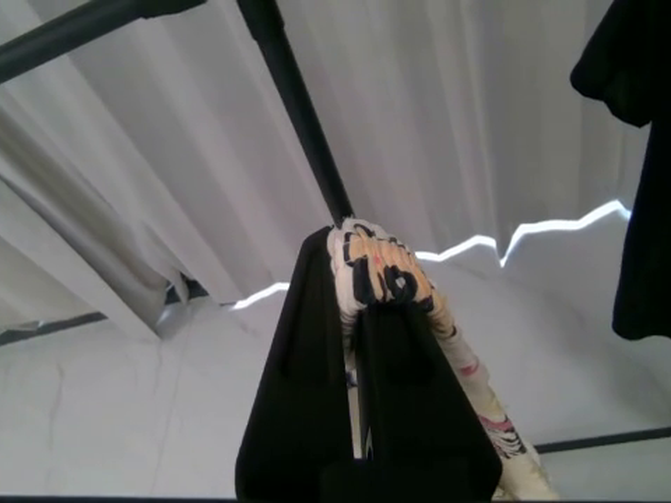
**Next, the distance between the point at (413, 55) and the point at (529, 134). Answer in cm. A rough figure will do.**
39

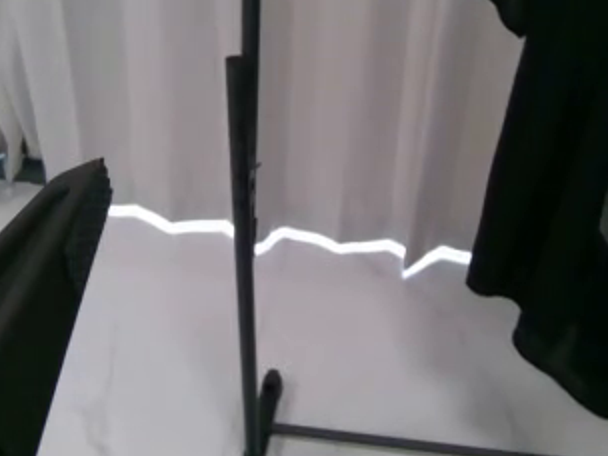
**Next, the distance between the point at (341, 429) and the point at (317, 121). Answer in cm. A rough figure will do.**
72

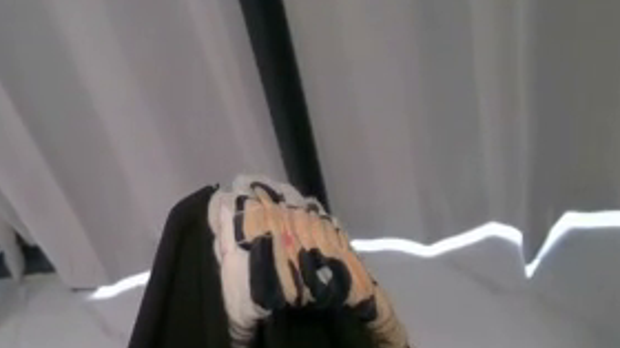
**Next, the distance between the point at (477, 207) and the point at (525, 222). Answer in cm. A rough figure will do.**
10

